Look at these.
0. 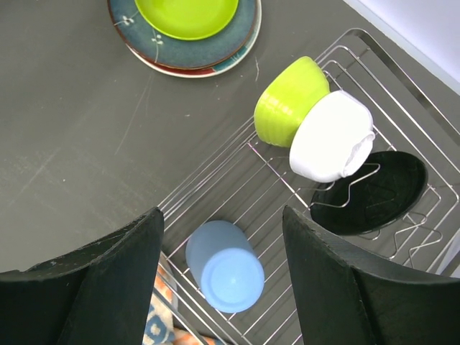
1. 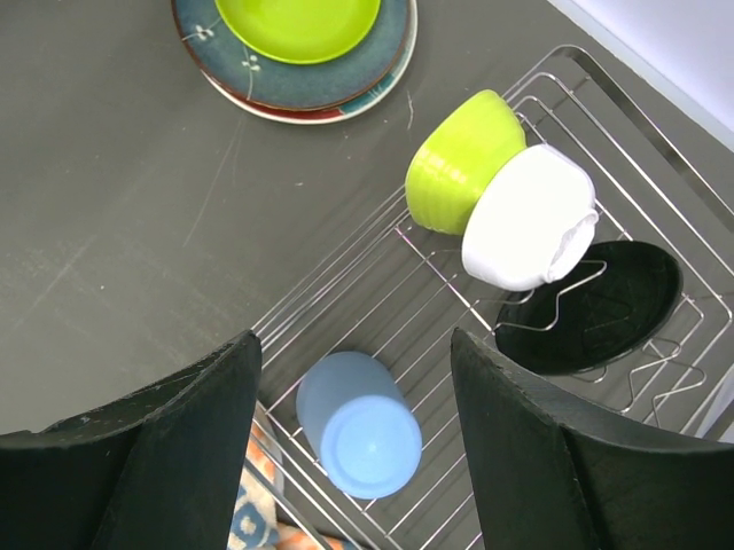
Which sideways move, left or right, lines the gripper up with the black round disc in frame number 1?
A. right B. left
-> A. right
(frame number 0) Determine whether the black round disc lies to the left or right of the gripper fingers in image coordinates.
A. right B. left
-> A. right
